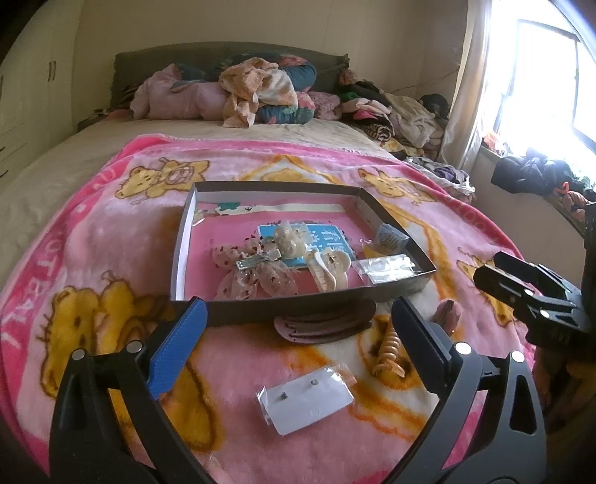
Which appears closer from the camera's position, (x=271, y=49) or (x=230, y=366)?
(x=230, y=366)

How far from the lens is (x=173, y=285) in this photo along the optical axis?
177mm

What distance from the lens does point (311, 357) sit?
0.593 feet

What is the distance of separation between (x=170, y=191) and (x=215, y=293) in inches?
9.77

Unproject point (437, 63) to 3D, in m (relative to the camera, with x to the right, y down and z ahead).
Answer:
(1.420, -1.755, 1.489)

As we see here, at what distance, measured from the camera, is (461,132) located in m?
1.36

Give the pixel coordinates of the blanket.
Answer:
(93, 238)

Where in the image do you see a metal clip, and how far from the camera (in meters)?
(257, 260), 0.230 meters

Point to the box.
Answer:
[298, 303]

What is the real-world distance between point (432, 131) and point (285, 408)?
1.96m

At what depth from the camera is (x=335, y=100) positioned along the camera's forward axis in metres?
1.53

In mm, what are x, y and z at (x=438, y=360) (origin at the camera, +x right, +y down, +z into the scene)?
(51, 44, 62)

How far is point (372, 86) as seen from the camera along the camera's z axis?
5.328 feet

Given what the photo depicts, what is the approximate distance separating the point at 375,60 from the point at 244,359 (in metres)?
2.57

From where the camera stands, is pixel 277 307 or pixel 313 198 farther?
pixel 313 198

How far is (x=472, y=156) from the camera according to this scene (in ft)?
4.54

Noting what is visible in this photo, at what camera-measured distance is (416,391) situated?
6.30 inches

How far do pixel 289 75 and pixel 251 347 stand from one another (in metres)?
1.36

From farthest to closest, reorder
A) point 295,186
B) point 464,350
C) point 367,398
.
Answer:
point 295,186 → point 367,398 → point 464,350

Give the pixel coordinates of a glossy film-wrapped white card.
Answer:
(306,400)

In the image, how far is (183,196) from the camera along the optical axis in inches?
14.10
